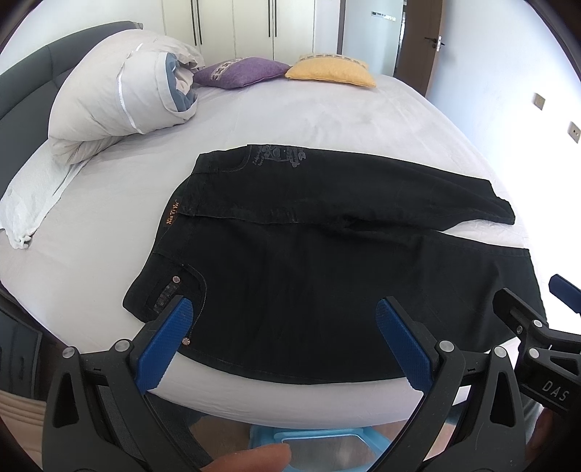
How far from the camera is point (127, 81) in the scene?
0.401 m

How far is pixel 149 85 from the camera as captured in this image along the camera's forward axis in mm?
426

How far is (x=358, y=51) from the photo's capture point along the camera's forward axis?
2140mm

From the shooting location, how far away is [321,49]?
1732mm

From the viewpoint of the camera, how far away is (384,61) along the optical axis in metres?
2.240

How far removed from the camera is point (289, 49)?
5.178 ft

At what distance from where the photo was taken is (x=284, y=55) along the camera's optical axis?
163.0 cm

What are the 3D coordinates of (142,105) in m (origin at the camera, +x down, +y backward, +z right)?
(-0.347, -0.440, -0.380)

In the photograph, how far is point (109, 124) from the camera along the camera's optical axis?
0.436 m

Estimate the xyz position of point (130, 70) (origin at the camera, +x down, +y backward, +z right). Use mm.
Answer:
(-463, -391, -434)

